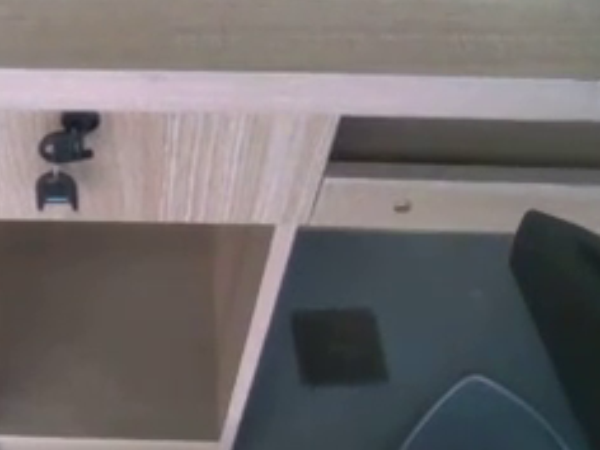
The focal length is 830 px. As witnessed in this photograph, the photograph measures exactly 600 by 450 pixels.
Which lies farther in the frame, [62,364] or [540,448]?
[540,448]

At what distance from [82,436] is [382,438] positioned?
0.412 m

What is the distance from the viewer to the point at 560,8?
0.533 m

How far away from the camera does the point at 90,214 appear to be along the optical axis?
56.1 cm

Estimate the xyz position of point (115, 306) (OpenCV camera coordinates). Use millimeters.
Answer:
(-230, 104, 1060)

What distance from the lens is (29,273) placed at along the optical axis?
1.060 metres

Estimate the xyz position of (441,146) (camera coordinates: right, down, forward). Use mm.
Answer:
(88, -49, 599)

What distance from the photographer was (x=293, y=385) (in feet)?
3.880

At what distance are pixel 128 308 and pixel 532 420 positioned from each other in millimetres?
562

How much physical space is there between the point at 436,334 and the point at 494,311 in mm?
99

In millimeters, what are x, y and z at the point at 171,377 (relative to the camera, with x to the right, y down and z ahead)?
(-153, 185, 1017)

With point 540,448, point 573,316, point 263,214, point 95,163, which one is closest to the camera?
point 573,316

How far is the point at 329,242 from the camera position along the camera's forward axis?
4.373 ft

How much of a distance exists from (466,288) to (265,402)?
0.358 metres

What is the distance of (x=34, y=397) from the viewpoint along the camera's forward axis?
3.173ft

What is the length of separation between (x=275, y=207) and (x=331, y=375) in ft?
2.166

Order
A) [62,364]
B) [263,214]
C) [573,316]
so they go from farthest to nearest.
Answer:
[62,364] → [263,214] → [573,316]

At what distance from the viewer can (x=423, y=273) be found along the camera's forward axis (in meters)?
1.331

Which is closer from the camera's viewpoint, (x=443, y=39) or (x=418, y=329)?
(x=443, y=39)

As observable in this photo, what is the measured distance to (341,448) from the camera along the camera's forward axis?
114.3cm

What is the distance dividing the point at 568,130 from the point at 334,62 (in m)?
0.193

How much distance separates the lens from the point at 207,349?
1.048m

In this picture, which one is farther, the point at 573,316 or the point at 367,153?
the point at 367,153
